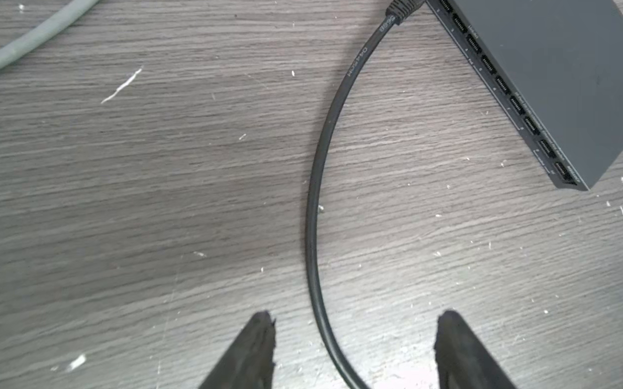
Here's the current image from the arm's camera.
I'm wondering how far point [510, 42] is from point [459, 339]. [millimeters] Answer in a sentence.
The real-world distance between point [459, 339] and point [510, 42] is approximately 168 mm.

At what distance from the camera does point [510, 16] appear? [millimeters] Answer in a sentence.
Point [510, 16] lies at roughly 172 mm from the camera.

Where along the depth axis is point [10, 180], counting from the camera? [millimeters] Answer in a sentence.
Point [10, 180] appears at a camera distance of 166 mm.

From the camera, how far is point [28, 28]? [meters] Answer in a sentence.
Point [28, 28] lies at roughly 0.167 m from the camera.

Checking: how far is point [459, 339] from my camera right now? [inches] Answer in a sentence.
The estimated depth of point [459, 339] from the camera is 3.0 in.

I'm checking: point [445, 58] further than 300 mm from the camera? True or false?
False

